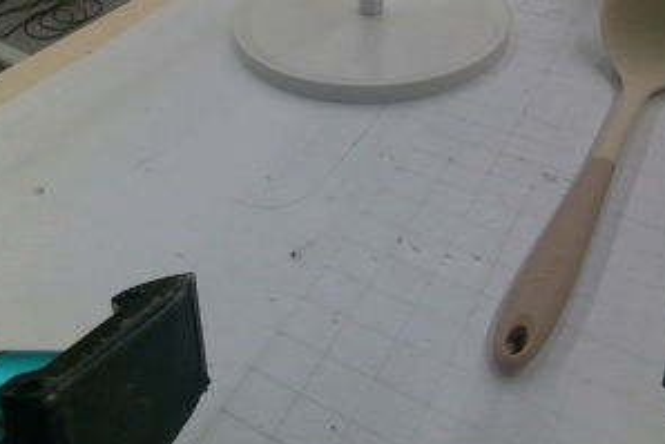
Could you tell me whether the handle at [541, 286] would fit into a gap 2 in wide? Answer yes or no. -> yes
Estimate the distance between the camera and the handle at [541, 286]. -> approx. 8.1 in
